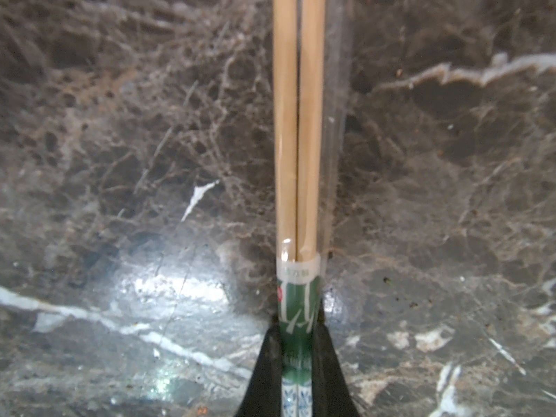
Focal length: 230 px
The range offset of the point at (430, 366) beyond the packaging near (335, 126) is 0.028 meters.
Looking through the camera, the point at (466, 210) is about 0.079 meters away.
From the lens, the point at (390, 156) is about 0.074 meters away.
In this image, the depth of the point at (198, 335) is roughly 0.098 meters.
